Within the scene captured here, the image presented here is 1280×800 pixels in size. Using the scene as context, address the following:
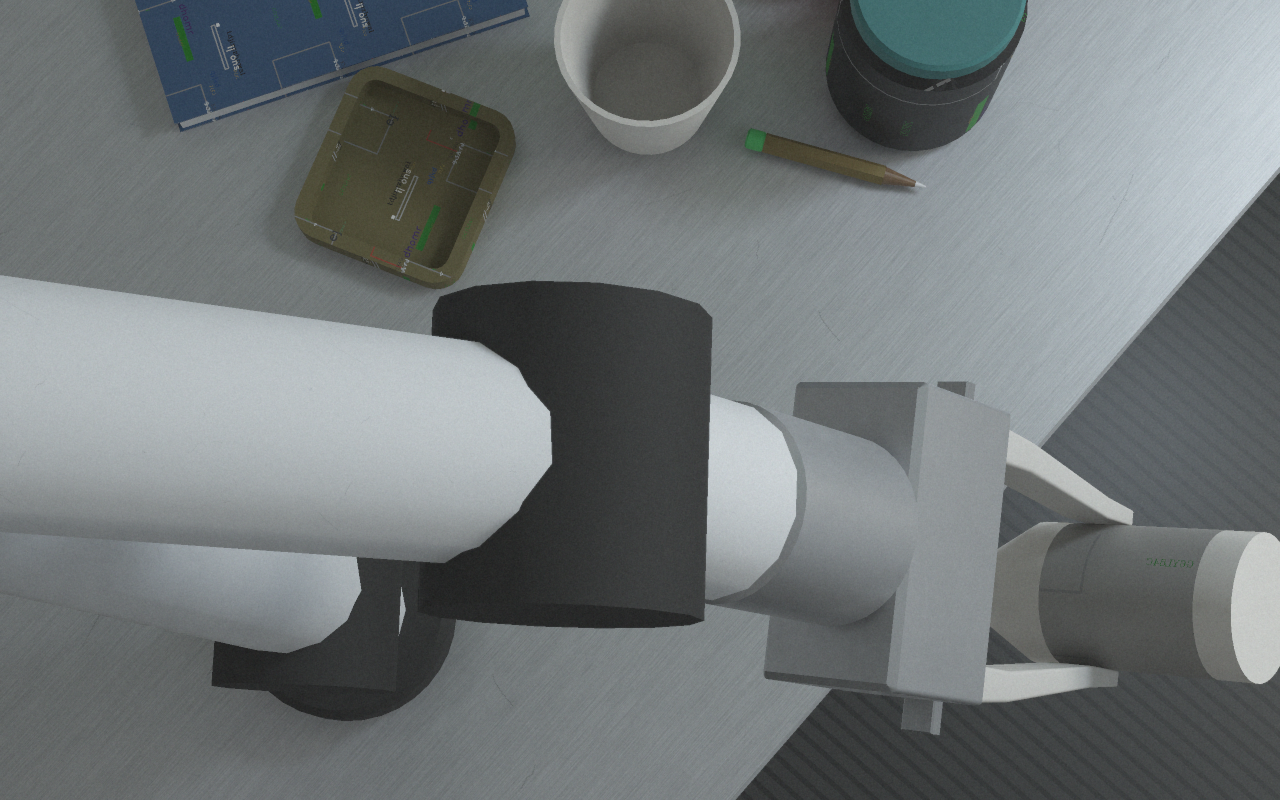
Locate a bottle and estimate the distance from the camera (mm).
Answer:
(1142,599), 808 mm

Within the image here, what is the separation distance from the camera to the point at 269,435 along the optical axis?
0.52m

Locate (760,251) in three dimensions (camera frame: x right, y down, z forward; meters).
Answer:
(0.061, -0.076, 1.092)

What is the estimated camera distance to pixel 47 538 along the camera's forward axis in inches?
24.08

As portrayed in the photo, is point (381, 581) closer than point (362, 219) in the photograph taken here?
Yes

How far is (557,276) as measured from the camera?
109.0 cm

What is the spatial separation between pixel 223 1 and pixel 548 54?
0.554 feet

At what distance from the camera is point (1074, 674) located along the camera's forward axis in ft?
2.66

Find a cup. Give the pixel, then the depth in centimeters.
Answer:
(647,65), 110.6 centimeters

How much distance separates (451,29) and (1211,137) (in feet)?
1.29

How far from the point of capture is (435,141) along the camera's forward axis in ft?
3.61

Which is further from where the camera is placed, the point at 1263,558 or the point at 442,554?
the point at 1263,558

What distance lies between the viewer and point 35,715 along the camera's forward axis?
105.2 cm

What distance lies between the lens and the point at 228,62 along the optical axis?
1.10 metres

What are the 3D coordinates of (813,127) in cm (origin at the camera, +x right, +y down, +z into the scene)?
(8.9, -14.0, 110.4)

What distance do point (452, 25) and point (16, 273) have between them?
0.26 m

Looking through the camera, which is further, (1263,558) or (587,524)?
(1263,558)

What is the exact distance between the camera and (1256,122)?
110.3 cm

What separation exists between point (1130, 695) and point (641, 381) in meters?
1.20
